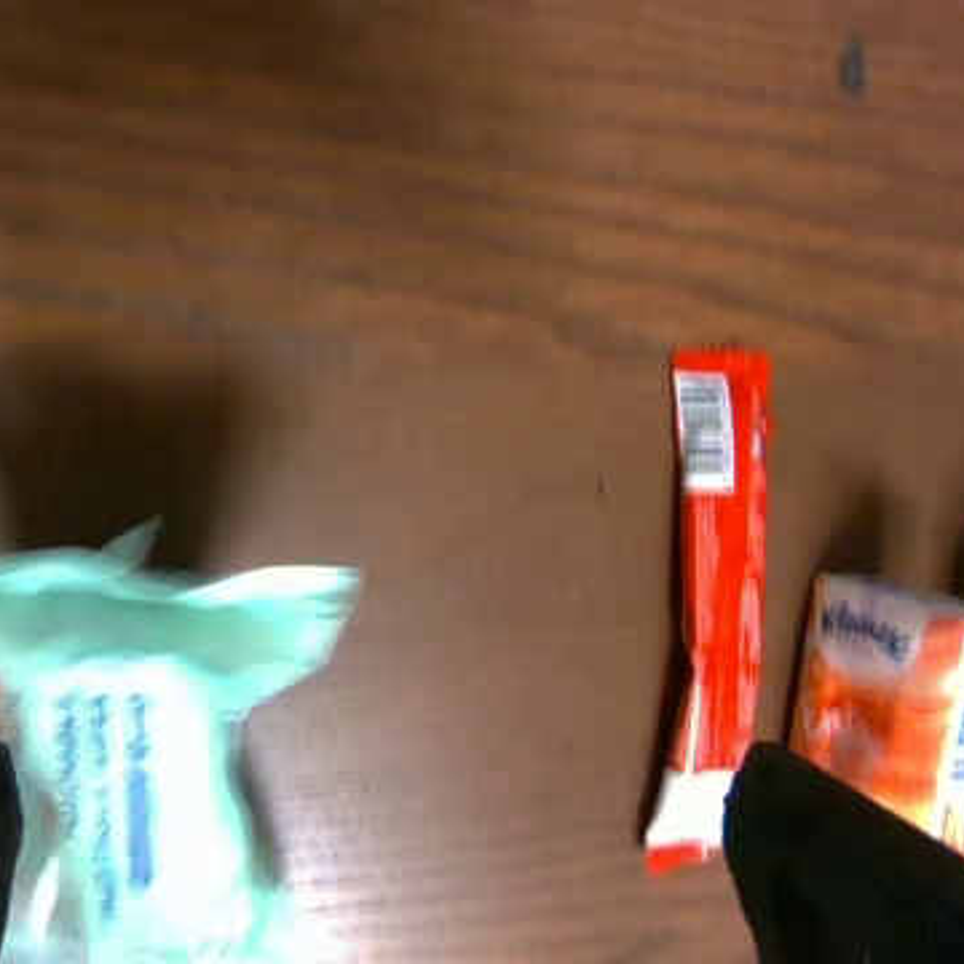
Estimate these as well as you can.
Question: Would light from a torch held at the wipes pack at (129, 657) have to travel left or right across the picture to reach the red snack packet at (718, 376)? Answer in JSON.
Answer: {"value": "right"}

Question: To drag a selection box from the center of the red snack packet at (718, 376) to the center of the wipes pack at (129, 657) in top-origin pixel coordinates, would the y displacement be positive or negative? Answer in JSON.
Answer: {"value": "positive"}

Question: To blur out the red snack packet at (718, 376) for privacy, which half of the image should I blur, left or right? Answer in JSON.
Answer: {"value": "right"}

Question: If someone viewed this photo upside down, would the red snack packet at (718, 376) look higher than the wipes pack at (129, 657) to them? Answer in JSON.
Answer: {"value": "no"}

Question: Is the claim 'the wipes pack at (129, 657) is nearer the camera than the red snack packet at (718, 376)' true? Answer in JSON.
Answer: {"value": "yes"}

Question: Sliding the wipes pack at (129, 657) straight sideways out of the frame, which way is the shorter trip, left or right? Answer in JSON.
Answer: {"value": "left"}

